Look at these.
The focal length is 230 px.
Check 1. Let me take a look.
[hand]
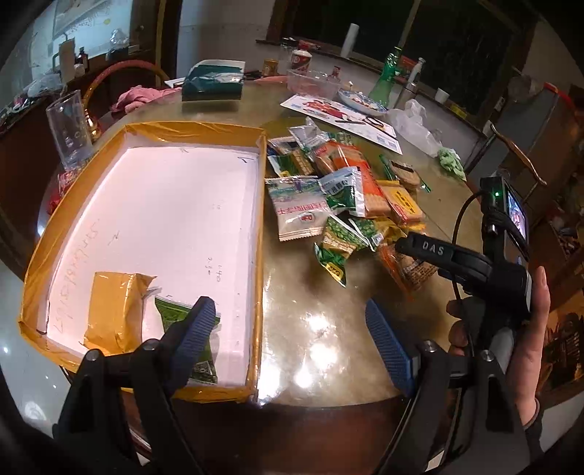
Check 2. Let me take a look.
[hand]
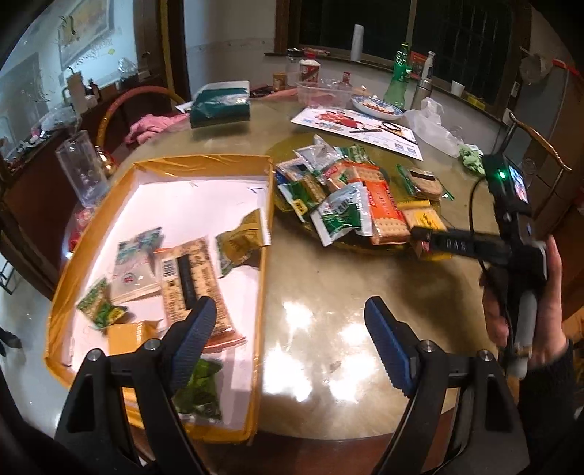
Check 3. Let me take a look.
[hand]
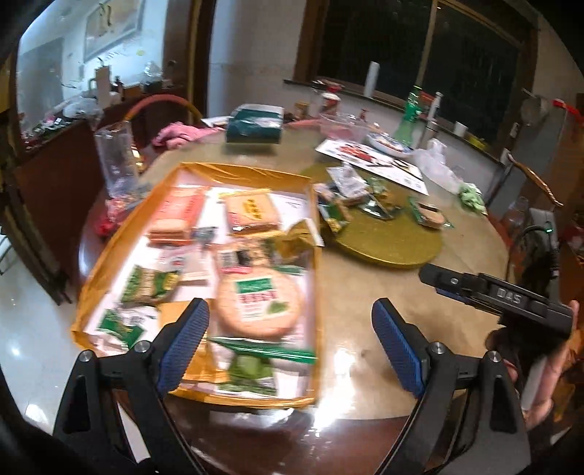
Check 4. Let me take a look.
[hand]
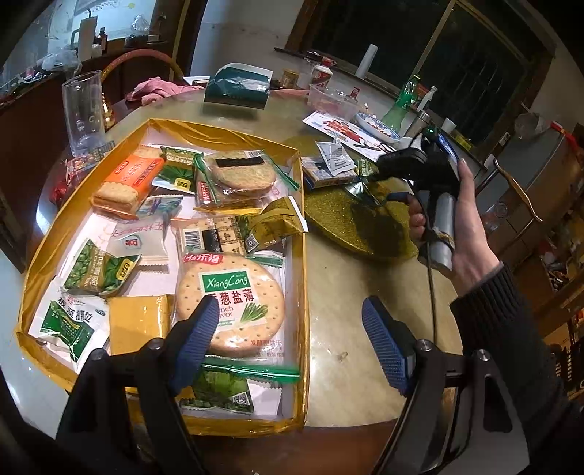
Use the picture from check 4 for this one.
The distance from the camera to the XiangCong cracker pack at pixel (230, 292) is 14.5 centimeters.
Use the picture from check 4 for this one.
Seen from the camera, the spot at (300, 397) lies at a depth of 11.8 centimeters.
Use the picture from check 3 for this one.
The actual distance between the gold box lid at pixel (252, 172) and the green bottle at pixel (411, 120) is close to 81.2 centimeters.
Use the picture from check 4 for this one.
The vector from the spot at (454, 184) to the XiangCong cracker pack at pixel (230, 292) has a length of 26.1 centimeters.
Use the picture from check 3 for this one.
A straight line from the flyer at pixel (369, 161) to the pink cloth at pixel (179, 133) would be 55.6 centimeters long.
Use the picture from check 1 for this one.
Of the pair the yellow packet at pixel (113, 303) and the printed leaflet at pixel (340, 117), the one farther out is the printed leaflet.
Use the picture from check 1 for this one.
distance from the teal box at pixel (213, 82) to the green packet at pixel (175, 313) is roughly 49.3 centimeters
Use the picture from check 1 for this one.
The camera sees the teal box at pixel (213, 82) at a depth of 40.0 centimeters.
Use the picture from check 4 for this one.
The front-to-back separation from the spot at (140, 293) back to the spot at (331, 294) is 10.9 centimeters.
